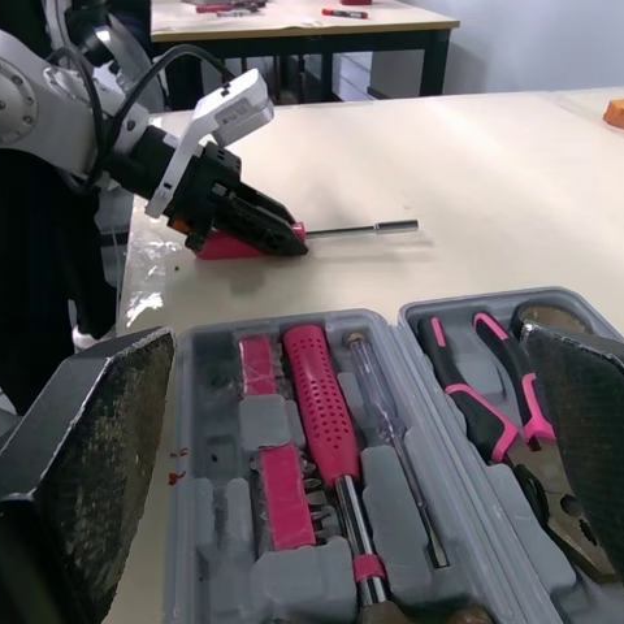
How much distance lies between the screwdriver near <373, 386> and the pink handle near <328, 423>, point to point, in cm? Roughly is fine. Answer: 4 cm
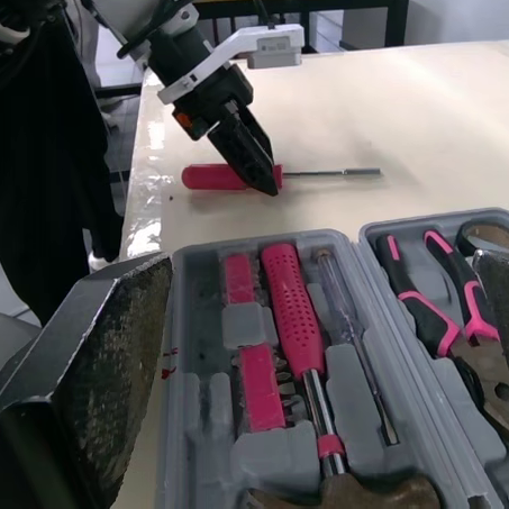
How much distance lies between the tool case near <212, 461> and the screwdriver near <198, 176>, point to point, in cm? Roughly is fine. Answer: 25 cm
